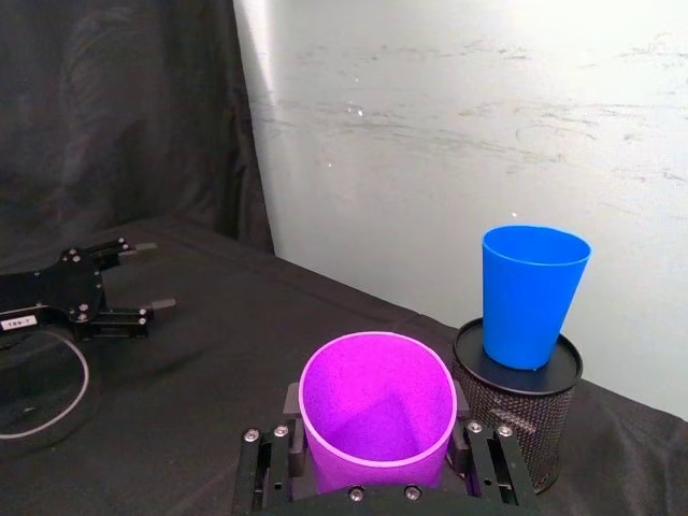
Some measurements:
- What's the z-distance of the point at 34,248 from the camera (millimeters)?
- It's about 749 millimeters away.
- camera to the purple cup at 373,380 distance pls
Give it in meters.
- 0.164 meters, roughly.
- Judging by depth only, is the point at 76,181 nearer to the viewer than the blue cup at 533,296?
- Nope.
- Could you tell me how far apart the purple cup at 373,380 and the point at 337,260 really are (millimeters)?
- Roughly 870 millimeters in a straight line.
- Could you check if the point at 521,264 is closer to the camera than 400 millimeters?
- Yep.
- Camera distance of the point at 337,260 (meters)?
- The depth is 1.033 meters.
